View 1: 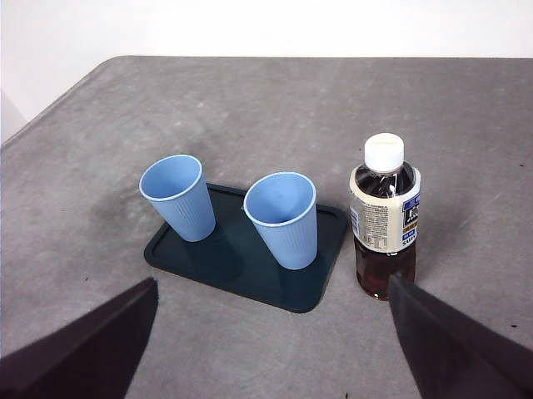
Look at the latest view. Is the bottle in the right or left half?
right
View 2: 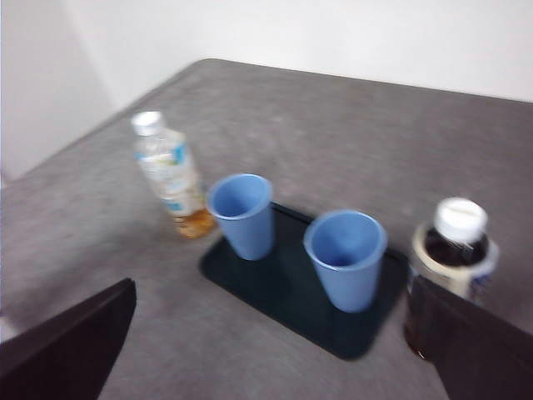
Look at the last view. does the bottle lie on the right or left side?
left
